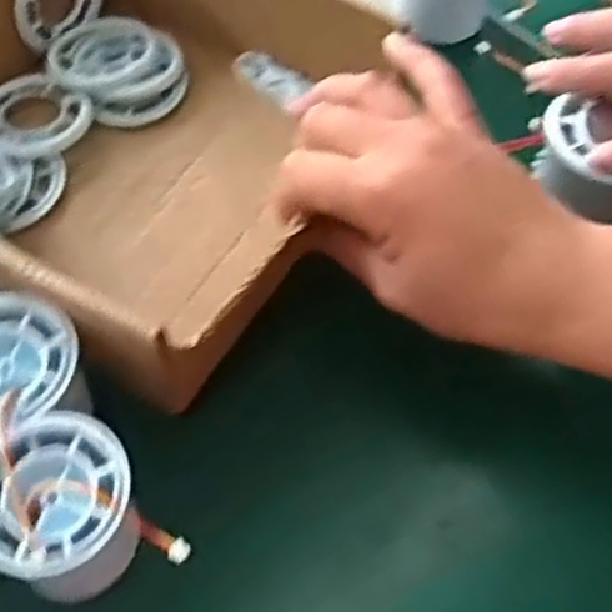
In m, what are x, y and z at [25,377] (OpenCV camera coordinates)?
(-0.108, 0.027, 0.356)

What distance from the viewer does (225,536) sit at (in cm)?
44.4

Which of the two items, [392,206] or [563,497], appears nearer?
[392,206]

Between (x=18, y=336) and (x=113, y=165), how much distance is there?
0.125m

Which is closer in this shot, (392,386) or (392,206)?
(392,206)

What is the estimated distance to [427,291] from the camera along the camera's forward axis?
1.127 ft

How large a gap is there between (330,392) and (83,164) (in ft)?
0.546

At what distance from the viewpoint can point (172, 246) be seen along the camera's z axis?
432 millimetres

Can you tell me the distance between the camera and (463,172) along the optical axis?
1.092 feet

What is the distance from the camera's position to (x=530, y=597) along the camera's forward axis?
44.6cm

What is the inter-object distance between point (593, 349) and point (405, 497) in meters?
0.160

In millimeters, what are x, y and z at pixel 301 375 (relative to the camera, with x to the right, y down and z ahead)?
(-2, 34, 461)

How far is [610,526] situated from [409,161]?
214 mm

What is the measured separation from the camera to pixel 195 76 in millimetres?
476

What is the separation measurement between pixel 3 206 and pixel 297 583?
226 mm

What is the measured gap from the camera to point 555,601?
0.442 meters

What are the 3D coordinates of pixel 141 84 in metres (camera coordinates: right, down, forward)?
(-0.083, -0.113, 0.465)

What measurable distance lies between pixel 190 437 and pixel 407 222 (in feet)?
0.554

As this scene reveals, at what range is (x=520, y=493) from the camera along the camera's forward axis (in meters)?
0.452

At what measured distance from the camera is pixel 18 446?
0.333 m
